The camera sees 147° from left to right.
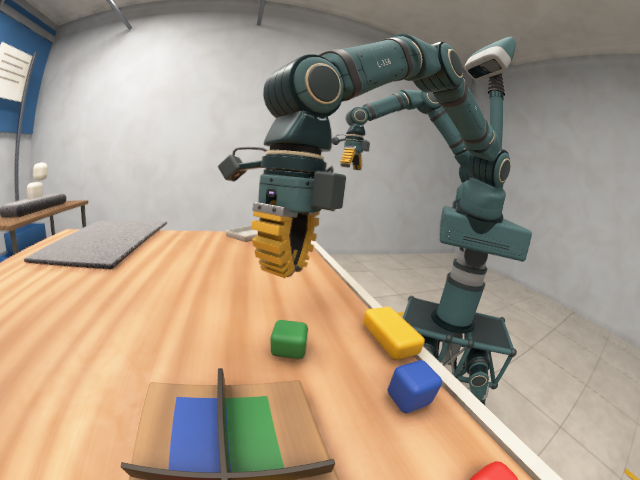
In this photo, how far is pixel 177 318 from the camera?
31.9 cm

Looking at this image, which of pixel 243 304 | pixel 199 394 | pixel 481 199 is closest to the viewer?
pixel 199 394

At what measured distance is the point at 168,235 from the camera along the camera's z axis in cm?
71.5

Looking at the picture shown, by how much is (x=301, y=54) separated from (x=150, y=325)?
3.187 metres

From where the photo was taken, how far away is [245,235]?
804 millimetres

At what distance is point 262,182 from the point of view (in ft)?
0.791

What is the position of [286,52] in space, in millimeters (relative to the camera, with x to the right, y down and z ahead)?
(-400, -2239, 2364)

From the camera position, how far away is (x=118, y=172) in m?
2.158

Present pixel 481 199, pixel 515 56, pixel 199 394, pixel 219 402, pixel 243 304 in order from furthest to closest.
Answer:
pixel 515 56, pixel 481 199, pixel 243 304, pixel 199 394, pixel 219 402

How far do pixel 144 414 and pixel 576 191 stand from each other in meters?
3.757

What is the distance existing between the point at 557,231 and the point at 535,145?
3.974 ft

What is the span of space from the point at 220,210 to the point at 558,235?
420.6cm

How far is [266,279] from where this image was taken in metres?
0.501

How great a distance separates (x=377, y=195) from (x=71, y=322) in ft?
10.804

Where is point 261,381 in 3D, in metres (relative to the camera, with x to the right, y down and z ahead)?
(-0.064, 0.155, 0.237)

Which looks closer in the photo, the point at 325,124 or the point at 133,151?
the point at 325,124

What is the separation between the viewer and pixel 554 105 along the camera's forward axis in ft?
6.199

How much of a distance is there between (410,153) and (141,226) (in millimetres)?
3346

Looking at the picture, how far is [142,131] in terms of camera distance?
2135 mm

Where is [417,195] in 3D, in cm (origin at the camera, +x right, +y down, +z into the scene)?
(143.4, -65.4, 342.7)

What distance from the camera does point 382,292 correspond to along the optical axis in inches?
88.98

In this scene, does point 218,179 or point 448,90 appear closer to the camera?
point 448,90

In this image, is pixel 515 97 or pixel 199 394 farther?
pixel 515 97
